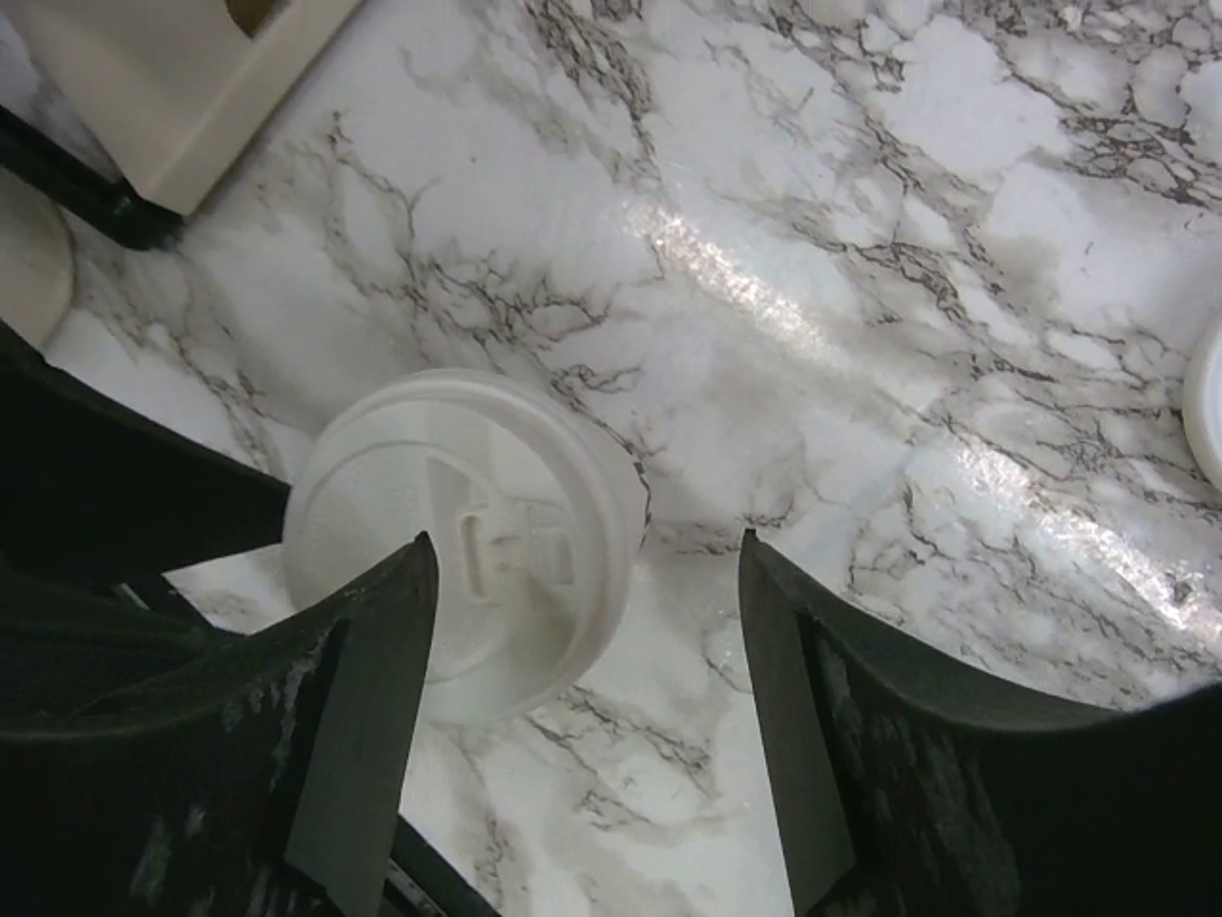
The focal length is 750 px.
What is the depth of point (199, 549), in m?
0.218
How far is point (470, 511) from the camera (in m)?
0.176
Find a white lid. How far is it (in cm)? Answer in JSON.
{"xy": [468, 459], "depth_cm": 17.5}
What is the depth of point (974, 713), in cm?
6.6
